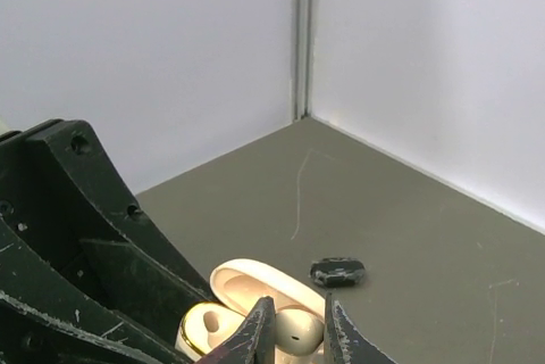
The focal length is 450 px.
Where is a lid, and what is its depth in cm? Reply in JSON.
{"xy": [241, 281], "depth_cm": 16.1}
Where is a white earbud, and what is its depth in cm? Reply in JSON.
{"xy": [299, 330], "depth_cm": 14.9}
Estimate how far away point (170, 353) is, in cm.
15.4
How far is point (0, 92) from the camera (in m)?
0.521
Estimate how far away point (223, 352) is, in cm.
9.7
